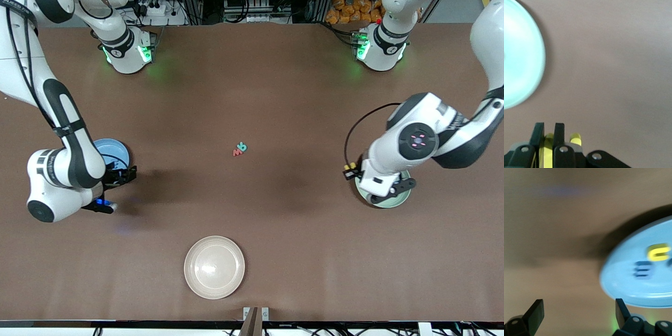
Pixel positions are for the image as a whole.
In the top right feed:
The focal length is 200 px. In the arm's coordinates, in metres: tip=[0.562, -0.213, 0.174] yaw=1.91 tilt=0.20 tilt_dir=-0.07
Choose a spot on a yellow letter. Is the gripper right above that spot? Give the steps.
Yellow letter: pixel (547, 153)
Spot straight below the gripper: (563, 73)
Offset right in the image ≈ 0.002 m
Offset up in the image ≈ 0.002 m
Image right, in the arm's axes = (cos(yaw), sin(yaw)) = (cos(1.91), sin(1.91)) = (-0.333, 0.943)
Image up, in the arm's axes = (-sin(yaw), cos(yaw)) = (-0.943, -0.333)
Move = offset right × image right + offset up × image up = 0.002 × (-0.333, 0.943) + 0.002 × (-0.943, -0.333) = (-0.003, 0.001) m
Goal = tip + move = (0.562, -0.213) + (-0.003, 0.001) = (0.559, -0.212) m
Length of the move = √((-0.003)² + 0.001²) = 0.003 m
Lined up (within 0.02 m)? 0.003 < 0.02, so yes
